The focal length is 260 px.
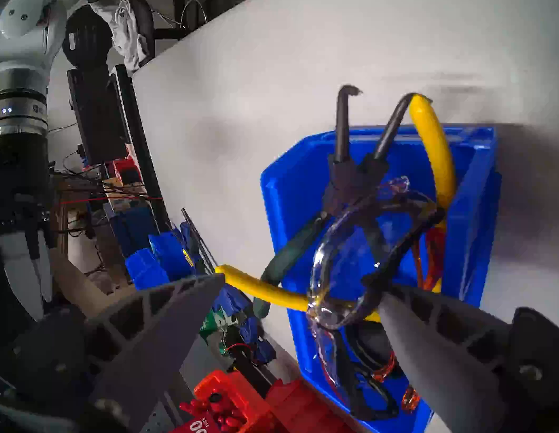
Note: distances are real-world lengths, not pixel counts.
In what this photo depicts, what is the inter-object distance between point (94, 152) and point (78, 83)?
0.227 metres

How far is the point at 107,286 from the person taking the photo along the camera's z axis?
99.2cm

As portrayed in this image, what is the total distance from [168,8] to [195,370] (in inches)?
110.40

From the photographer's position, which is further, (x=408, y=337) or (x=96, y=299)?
(x=96, y=299)

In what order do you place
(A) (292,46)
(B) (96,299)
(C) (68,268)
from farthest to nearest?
(B) (96,299)
(C) (68,268)
(A) (292,46)

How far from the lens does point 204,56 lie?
11.41 inches

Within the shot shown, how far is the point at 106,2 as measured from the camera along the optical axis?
1220 millimetres

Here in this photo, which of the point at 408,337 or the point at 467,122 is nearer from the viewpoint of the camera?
the point at 408,337

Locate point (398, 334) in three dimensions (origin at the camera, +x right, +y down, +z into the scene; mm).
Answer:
(41, 41, 83)

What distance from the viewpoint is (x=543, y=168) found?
0.303 feet

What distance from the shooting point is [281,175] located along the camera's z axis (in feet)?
0.445

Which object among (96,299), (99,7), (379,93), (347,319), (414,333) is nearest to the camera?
(414,333)

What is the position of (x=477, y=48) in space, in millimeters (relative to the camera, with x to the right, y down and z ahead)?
(92, -79, 96)

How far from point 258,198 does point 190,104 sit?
0.186 m

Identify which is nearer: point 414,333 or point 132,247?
point 414,333

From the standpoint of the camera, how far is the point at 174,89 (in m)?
0.396

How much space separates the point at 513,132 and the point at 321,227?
0.106m

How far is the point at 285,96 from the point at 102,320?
201 mm

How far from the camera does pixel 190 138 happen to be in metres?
0.409

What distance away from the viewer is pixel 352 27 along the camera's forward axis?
0.465ft

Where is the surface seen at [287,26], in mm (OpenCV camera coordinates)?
(5, -145, 179)

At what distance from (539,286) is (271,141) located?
232mm

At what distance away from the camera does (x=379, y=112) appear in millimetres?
151
